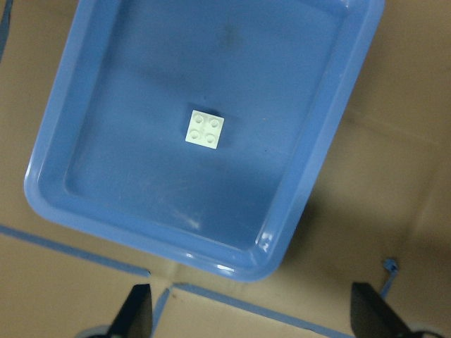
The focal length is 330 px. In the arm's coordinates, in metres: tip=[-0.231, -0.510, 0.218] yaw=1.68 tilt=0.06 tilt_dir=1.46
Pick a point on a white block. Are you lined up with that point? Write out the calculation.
White block: at (206, 126)
Spot straight below the gripper: (226, 196)
Error right in the picture ≈ -0.023 m
Error up in the picture ≈ 0.082 m
Picture right, in the arm's axes = (cos(yaw), sin(yaw)) = (cos(1.68), sin(1.68)) = (-0.109, 0.994)
Picture up, in the arm's axes = (-sin(yaw), cos(yaw)) = (-0.994, -0.109)
Move = error right * picture right + error up * picture up = -0.023 * (-0.109, 0.994) + 0.082 * (-0.994, -0.109) = (-0.079, -0.032) m
Goal = tip + move = (-0.231, -0.510) + (-0.079, -0.032) = (-0.310, -0.542) m
Length of the move = sqrt((-0.079)^2 + (-0.032)^2) = 0.085 m
Lined up (within 0.02 m)? 0.085 >= 0.02, so no
